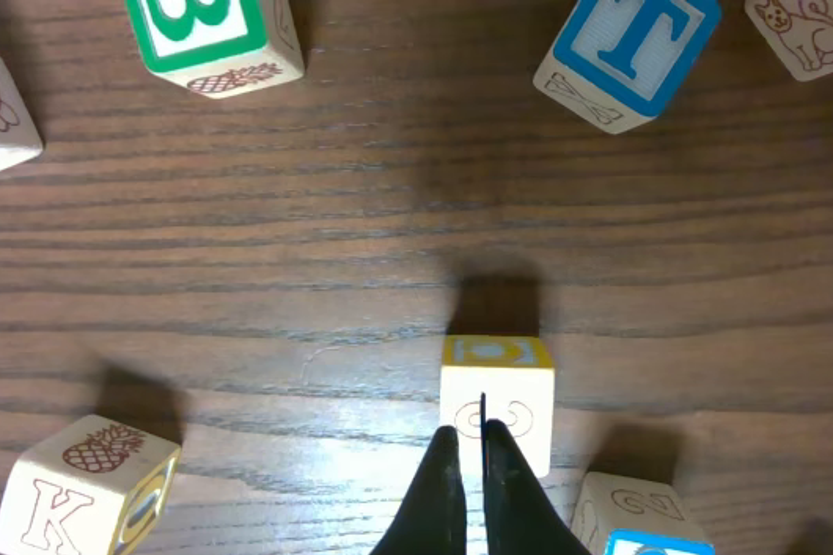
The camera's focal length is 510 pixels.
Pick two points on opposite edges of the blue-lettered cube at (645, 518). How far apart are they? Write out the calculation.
Actual size ≈ 3.6 cm
Edge pixels: (571, 518), (692, 518)
Size in the image = 692 − 571 = 121 px
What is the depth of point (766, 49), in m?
0.145
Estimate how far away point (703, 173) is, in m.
0.151
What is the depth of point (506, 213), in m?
0.153
